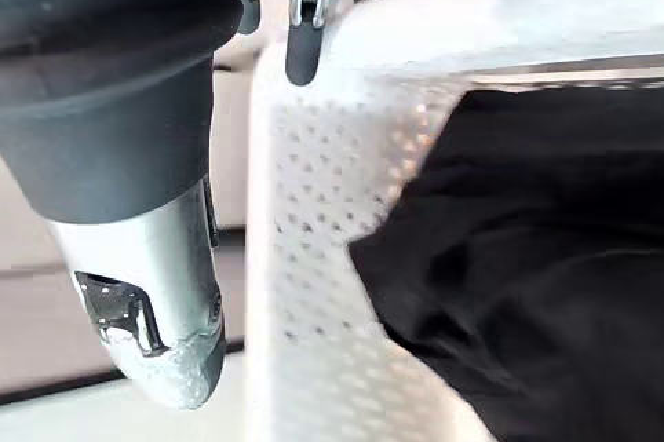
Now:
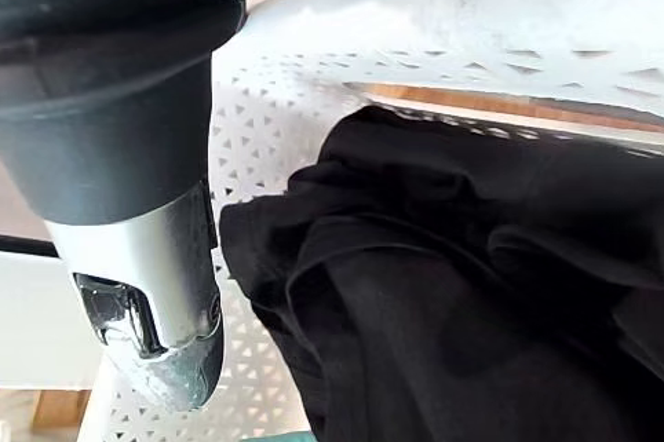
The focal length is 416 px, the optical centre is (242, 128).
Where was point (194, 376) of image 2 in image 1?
on the gripper
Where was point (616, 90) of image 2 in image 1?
out of view
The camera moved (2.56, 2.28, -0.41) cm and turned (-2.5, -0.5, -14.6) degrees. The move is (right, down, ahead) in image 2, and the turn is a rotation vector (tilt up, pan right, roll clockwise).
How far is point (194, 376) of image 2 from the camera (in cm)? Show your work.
Same point in image 1: it moves with the camera, so can't triangulate
Estimated depth ~ 8.5 cm
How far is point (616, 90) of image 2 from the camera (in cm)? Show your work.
Same point in image 1: out of view, so can't triangulate
Estimated depth ~ 7.5 cm
